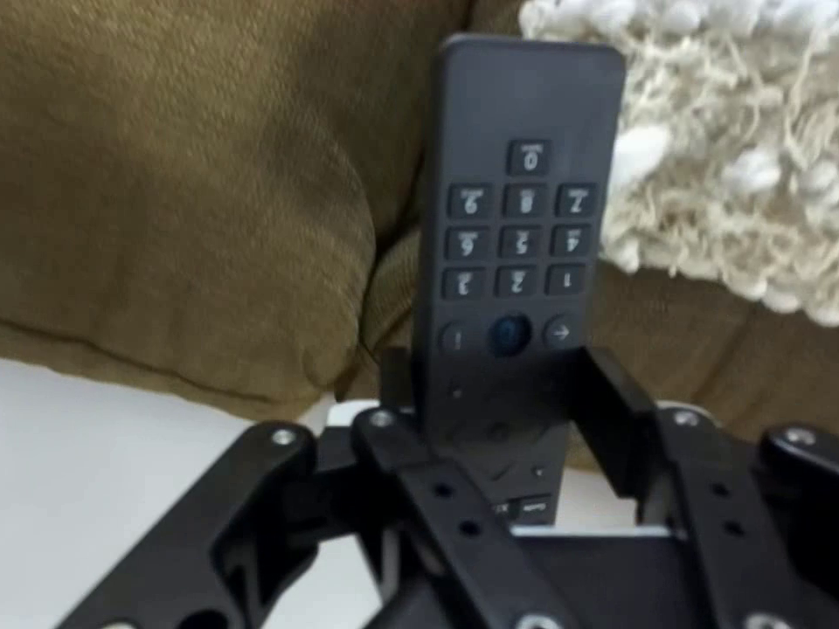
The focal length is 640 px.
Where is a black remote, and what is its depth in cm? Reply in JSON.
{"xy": [526, 93], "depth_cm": 13.9}
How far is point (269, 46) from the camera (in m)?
0.348
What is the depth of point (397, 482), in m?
0.098
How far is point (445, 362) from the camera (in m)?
0.153
